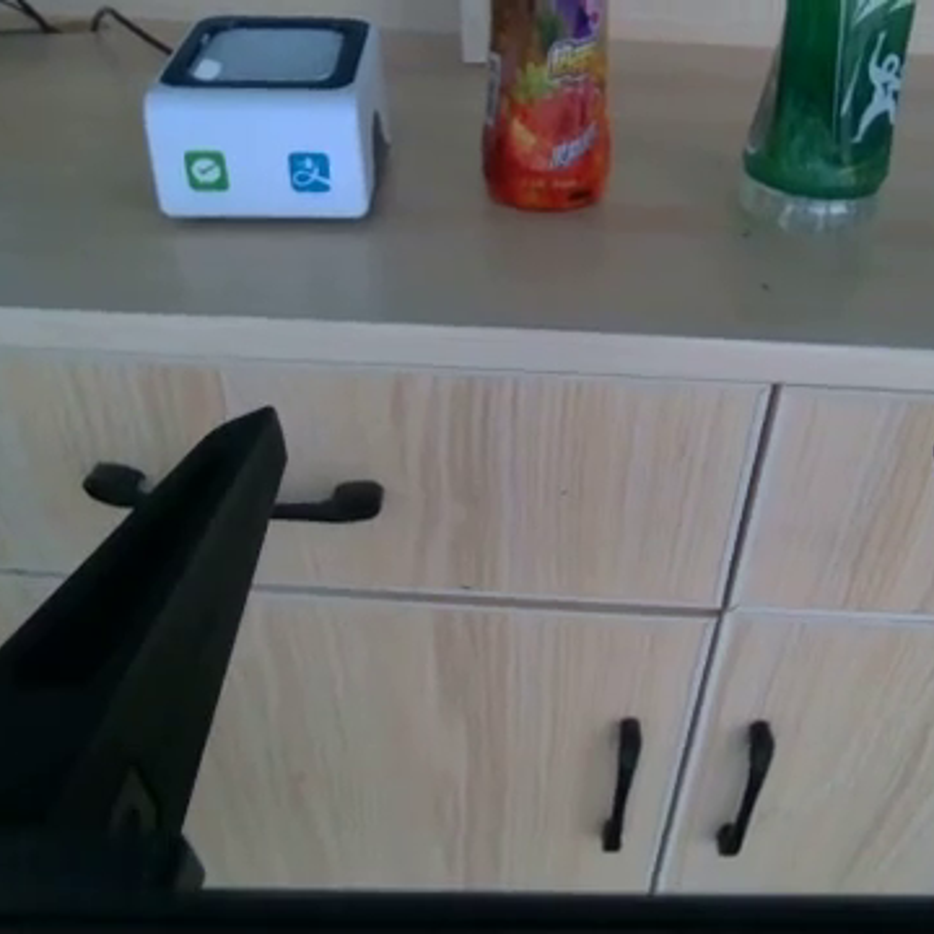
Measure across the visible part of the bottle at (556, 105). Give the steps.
Actual size ≈ 5.3 cm
Opposite edges: (489, 105), (605, 105)
Size in the image = 605 - 489 = 116 px
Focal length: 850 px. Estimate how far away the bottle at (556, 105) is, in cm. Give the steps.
Distance from the camera = focal length × actual size / size in the image = 850 × 5.3 / 116 = 38.8 cm
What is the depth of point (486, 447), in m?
0.345
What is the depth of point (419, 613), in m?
0.420
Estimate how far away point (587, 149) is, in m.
0.391
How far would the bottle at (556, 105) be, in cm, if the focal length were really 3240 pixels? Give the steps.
Distance from the camera = focal length × actual size / size in the image = 3240 × 5.3 / 116 = 148.0 cm
